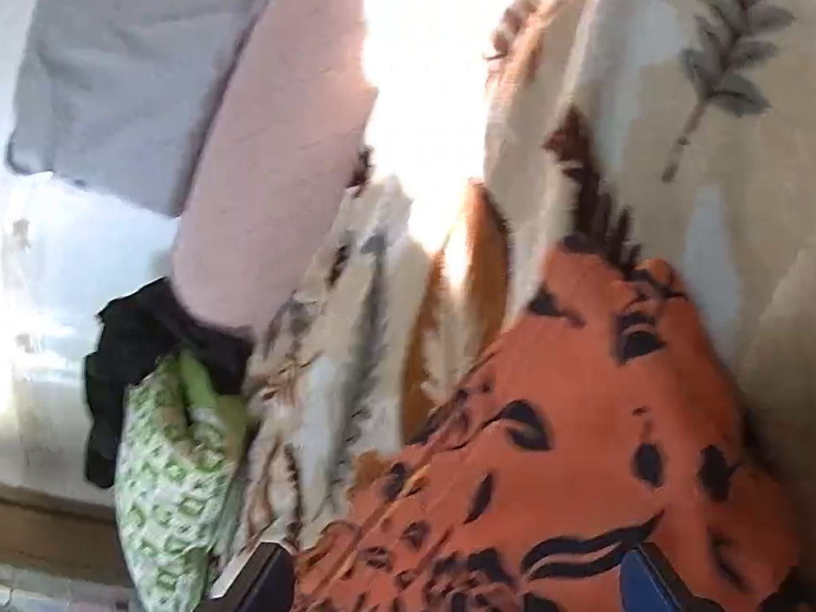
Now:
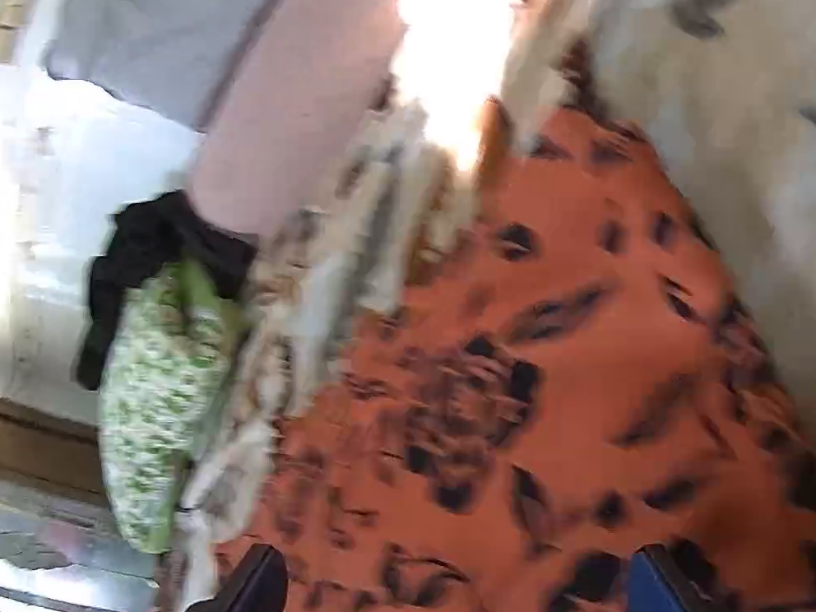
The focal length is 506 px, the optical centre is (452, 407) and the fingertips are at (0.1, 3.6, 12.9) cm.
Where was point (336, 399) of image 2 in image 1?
[346, 553]
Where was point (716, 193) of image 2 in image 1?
[775, 380]
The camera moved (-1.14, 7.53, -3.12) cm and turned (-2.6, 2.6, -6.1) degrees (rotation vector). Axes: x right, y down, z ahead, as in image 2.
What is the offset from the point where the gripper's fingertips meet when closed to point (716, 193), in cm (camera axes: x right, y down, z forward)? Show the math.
Same point in image 1: (775, 380)
Lens distortion: too large to triangulate
Depth by eye ≈ 15.9 cm
Right of the camera ≈ 9.9 cm
Down from the camera ≈ -8.0 cm
From the fingertips = (right, down, depth) - fingertips = (9.9, -8.0, 15.9) - (0.1, 3.6, 12.9) = (9.8, -11.6, 3.0) cm
Is that point where the fingertips would close? no
